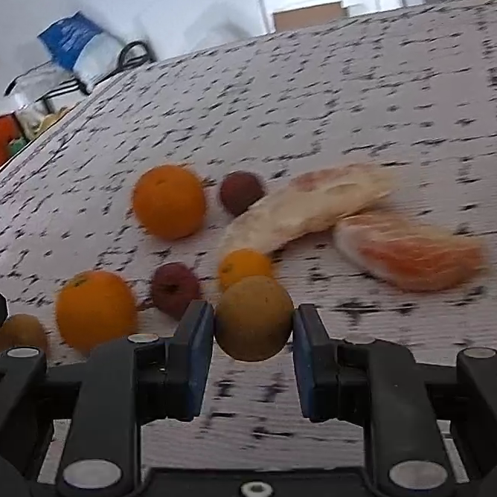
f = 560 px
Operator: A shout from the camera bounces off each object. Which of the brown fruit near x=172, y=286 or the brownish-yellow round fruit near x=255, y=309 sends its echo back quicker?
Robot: the brownish-yellow round fruit
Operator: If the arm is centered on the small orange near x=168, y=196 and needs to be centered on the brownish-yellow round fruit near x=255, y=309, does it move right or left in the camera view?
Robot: right
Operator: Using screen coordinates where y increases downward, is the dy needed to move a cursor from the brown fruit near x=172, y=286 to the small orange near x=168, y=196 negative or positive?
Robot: negative
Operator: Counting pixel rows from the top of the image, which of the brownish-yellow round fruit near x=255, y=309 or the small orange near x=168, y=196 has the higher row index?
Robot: the brownish-yellow round fruit
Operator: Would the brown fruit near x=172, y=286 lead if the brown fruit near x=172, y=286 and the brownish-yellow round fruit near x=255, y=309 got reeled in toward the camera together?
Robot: no
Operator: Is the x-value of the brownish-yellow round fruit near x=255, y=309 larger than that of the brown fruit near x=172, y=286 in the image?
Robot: yes
